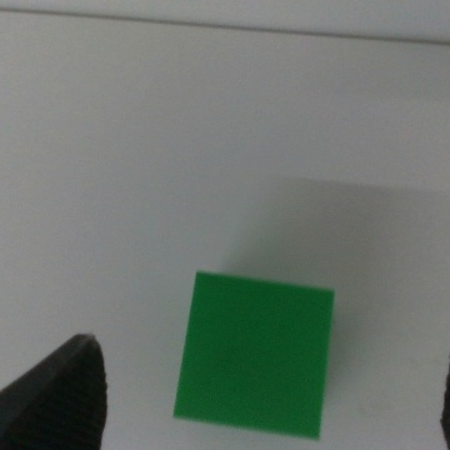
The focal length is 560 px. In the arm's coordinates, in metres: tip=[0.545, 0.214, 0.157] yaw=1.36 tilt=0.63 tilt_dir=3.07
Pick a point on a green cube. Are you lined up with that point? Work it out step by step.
Green cube: pixel (253, 354)
Spot straight below the gripper: (285, 376)
Error right in the picture ≈ -0.011 m
Error up in the picture ≈ 0.008 m
Picture right, in the arm's axes = (cos(yaw), sin(yaw)) = (cos(1.36), sin(1.36)) = (0.209, 0.978)
Picture up, in the arm's axes = (-sin(yaw), cos(yaw)) = (-0.978, 0.209)
Move = error right * picture right + error up * picture up = -0.011 * (0.209, 0.978) + 0.008 * (-0.978, 0.209) = (-0.010, -0.009) m
Target = tip + move = (0.545, 0.214) + (-0.010, -0.009) = (0.535, 0.205) m
Distance to move = sqrt((-0.010)^2 + (-0.009)^2) = 0.013 m
Lined up (within 0.02 m)? 0.013 < 0.02, so yes
